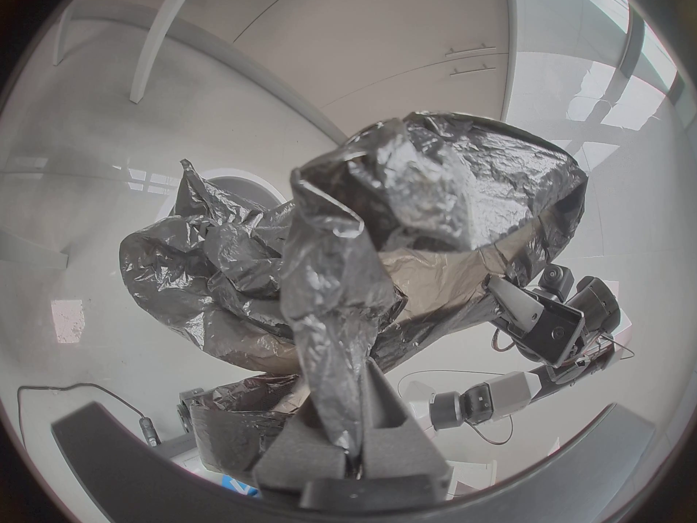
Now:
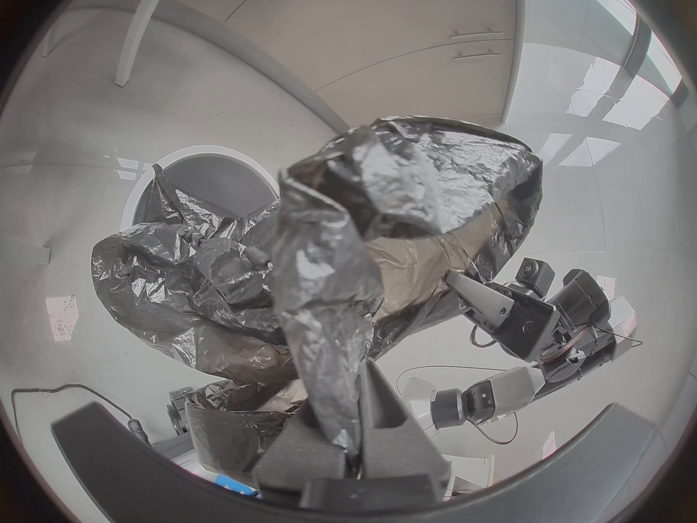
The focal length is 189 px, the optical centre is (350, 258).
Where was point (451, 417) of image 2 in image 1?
[449, 419]
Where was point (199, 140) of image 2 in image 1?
[211, 156]
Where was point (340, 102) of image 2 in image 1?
[343, 118]
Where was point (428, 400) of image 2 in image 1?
[427, 402]
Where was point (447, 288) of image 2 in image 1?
moved
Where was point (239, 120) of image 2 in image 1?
[248, 138]
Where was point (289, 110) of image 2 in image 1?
[295, 127]
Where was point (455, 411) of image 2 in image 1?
[453, 412]
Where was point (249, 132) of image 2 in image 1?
[257, 148]
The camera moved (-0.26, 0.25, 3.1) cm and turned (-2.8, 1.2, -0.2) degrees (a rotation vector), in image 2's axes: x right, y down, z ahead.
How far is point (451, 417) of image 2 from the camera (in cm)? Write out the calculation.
Same point in image 1: (449, 419)
Lens distortion: too large to triangulate
Estimated depth ≈ 27.8 cm
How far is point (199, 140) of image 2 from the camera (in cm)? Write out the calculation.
Same point in image 1: (211, 156)
Lens distortion: too large to triangulate
Estimated depth ≈ 32.9 cm
